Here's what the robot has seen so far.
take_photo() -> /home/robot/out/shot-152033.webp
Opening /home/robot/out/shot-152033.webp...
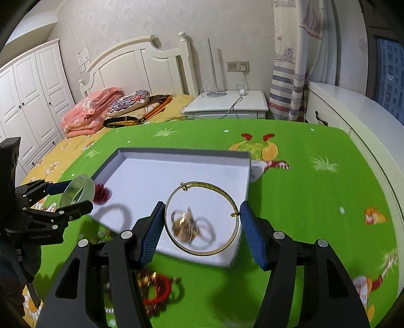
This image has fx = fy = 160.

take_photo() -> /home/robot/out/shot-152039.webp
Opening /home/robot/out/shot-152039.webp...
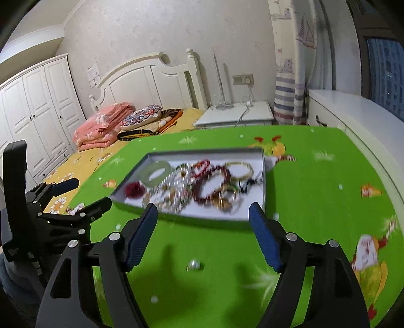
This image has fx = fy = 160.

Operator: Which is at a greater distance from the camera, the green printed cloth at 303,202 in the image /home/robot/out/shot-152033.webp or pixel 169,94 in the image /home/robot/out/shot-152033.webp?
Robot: pixel 169,94 in the image /home/robot/out/shot-152033.webp
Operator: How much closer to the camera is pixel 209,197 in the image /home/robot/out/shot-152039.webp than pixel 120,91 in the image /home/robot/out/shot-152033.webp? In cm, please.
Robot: 106.4 centimeters
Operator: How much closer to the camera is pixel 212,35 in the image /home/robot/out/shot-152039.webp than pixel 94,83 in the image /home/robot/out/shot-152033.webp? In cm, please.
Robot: 38.0 centimeters
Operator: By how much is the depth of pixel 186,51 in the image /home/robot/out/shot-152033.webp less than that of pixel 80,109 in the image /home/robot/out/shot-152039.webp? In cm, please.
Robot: 81.1 centimeters
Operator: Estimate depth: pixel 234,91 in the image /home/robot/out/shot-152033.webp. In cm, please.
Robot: approx. 111.3 centimeters
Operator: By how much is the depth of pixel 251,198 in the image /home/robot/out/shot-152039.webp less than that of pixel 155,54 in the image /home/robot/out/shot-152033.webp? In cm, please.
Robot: 77.8 centimeters
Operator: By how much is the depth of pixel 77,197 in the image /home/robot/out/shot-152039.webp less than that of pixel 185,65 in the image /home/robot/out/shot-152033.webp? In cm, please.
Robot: 68.1 centimeters
